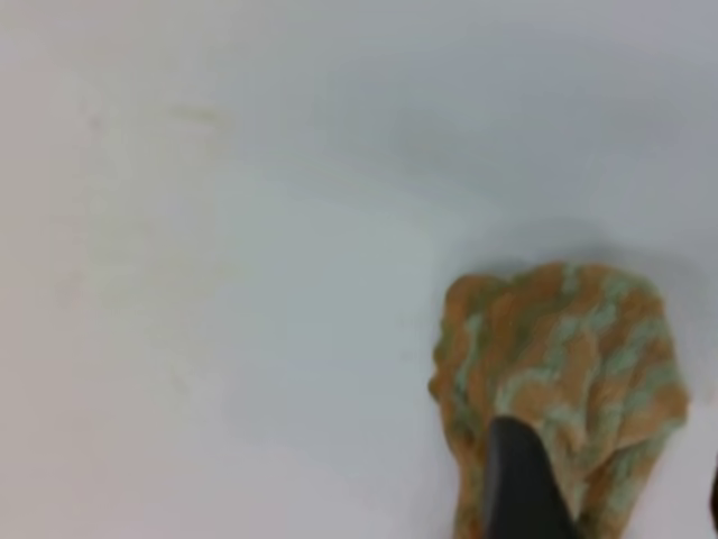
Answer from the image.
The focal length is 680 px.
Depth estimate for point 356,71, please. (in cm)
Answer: 21.5 cm
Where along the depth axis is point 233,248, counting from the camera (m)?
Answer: 0.216 m
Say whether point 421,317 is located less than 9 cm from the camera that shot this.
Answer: nope
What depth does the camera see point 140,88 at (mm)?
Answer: 222 mm
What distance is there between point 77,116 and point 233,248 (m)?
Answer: 0.068 m
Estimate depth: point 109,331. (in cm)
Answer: 22.1 cm
